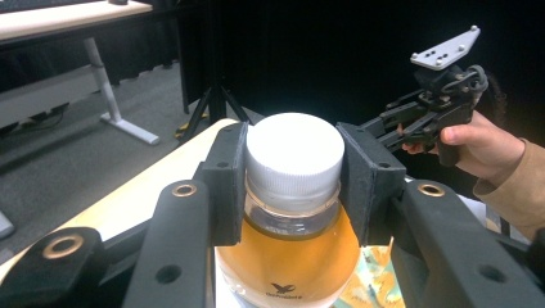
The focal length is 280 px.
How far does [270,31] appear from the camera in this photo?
50.65 inches

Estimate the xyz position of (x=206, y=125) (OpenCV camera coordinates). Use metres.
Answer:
(-0.419, -0.182, 1.797)

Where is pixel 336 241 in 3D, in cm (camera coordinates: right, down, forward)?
(2.4, 3.2, 10.1)

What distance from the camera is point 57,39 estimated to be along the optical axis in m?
0.89

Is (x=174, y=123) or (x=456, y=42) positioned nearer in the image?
(x=456, y=42)

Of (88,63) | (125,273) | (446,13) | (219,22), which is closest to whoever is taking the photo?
(125,273)

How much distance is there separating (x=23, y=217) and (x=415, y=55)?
157.6cm

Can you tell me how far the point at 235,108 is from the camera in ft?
5.18

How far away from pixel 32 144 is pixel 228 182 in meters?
2.05

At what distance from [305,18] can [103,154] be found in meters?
1.28

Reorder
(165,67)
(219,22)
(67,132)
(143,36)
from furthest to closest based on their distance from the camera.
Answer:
1. (165,67)
2. (143,36)
3. (67,132)
4. (219,22)

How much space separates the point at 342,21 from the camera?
1075 mm

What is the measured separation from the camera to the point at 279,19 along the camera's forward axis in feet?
4.04

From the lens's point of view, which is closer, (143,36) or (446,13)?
(446,13)

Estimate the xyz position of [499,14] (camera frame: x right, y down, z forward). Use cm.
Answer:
(65.5, -39.9, 79.4)

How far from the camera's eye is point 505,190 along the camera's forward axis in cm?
34.7

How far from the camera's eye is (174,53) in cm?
253.3

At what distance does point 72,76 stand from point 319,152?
181.6cm

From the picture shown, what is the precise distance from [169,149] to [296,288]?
162.8 cm

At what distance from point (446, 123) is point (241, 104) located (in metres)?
1.40

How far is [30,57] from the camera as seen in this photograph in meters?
1.64

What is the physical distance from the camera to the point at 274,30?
1.27 meters

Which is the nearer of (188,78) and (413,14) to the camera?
(413,14)
